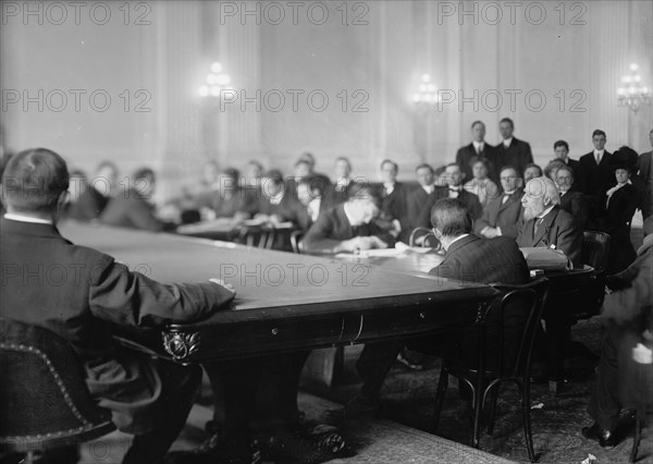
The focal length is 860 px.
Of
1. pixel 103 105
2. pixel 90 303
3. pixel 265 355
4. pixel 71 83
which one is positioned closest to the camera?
pixel 90 303

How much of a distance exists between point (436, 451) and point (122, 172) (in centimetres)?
493

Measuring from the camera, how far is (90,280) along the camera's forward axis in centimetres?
283

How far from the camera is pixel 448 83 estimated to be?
192 inches

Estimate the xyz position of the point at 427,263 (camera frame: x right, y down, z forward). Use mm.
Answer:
(546, 168, 4672)

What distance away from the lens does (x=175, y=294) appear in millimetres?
2846

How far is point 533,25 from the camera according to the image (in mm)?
4195

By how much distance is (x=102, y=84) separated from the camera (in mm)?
7641

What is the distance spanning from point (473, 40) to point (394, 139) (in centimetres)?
143

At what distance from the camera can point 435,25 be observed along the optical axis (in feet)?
16.0

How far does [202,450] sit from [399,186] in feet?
8.30

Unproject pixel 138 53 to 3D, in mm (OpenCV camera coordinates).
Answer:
(-1708, -1619, 7836)

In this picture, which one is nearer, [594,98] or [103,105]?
[594,98]

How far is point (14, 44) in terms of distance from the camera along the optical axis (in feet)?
21.6

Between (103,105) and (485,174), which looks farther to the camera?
(103,105)

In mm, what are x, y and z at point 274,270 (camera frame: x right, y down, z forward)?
(-252, 188, 4195)

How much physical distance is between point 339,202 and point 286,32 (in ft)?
6.05

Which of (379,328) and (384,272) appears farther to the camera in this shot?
(384,272)

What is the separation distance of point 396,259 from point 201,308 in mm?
2175

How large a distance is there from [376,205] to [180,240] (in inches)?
57.3

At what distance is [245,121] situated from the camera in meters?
9.41

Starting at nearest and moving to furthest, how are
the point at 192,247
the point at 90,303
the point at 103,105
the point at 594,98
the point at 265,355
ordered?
the point at 90,303 < the point at 265,355 < the point at 594,98 < the point at 192,247 < the point at 103,105

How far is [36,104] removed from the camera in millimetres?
7488
